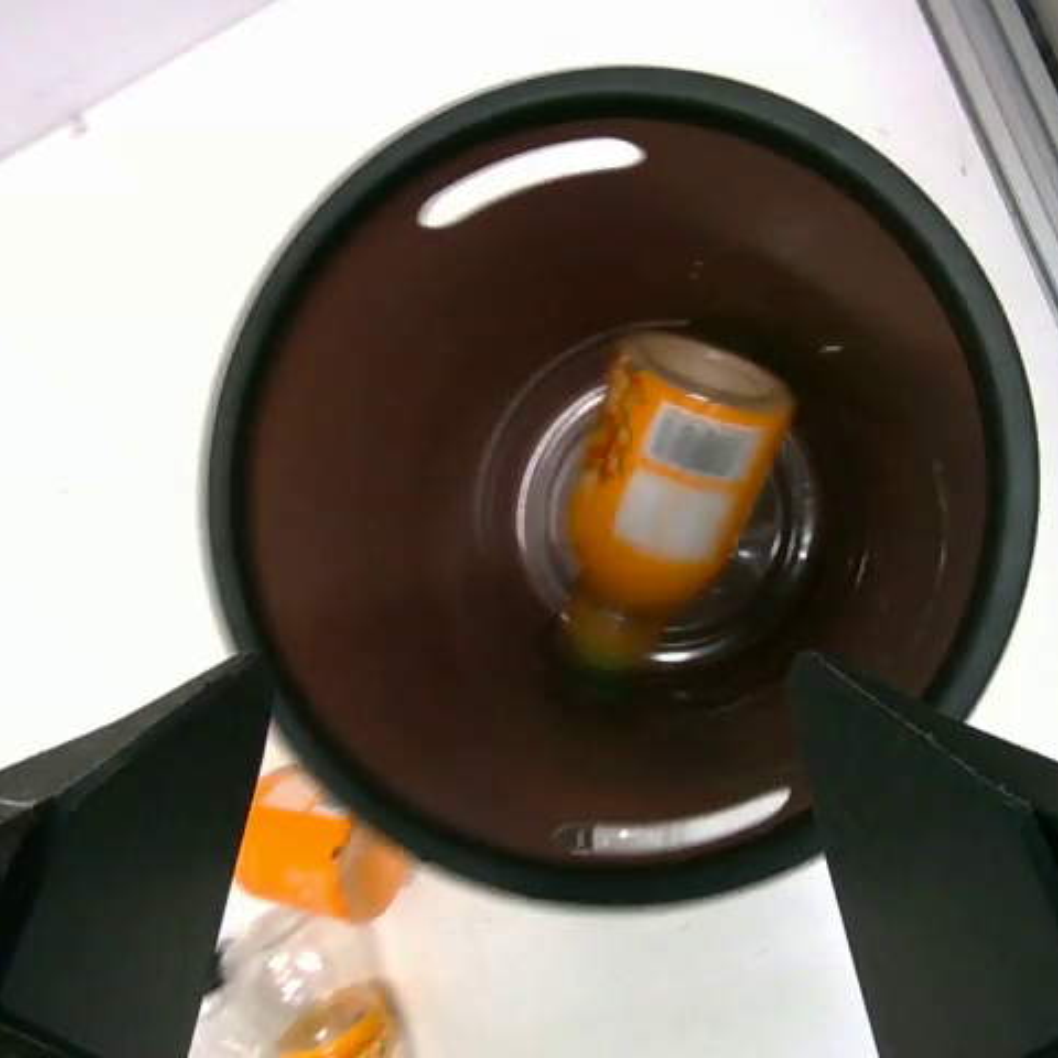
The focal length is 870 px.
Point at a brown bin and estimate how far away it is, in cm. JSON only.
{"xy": [411, 386], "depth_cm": 29.2}
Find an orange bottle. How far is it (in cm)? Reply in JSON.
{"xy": [309, 858], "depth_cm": 40.7}
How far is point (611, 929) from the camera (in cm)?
44.4
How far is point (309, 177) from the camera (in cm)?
49.1
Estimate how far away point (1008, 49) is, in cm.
42.2
